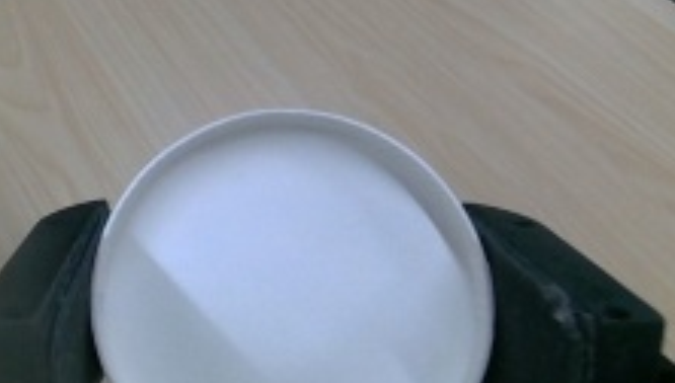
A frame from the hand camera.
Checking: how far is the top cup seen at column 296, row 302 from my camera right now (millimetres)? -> 85 millimetres
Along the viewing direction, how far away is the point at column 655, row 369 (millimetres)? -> 76 millimetres
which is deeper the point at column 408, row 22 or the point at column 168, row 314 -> the point at column 408, row 22
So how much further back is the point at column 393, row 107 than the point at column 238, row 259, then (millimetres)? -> 286 millimetres
